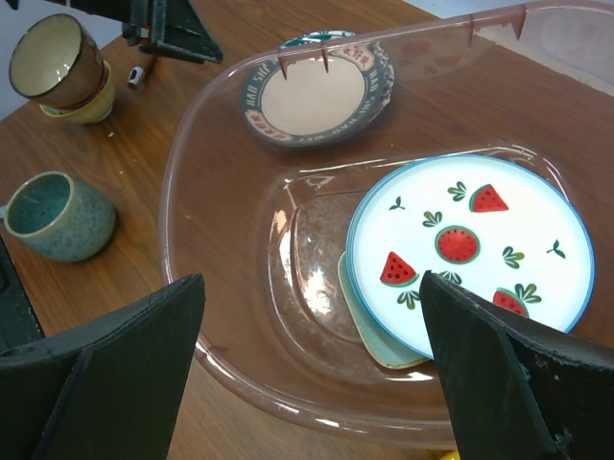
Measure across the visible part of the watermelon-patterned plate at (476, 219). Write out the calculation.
Physical span ≈ 20.9 cm
Edges: (350, 274), (584, 228)
Span in pixels = √((584 − 350)² + (274 − 228)²) = 238 px
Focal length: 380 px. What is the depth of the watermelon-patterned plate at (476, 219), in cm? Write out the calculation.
Depth = focal length × physical span / span in pixels = 380 × 20.9 / 238 = 33.4 cm
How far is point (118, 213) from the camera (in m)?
0.526
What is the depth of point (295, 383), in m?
0.380
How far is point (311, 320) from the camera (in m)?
0.404
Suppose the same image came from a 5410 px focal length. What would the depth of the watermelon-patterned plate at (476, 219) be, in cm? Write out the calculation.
Depth = focal length × physical span / span in pixels = 5410 × 20.9 / 238 = 475.1 cm
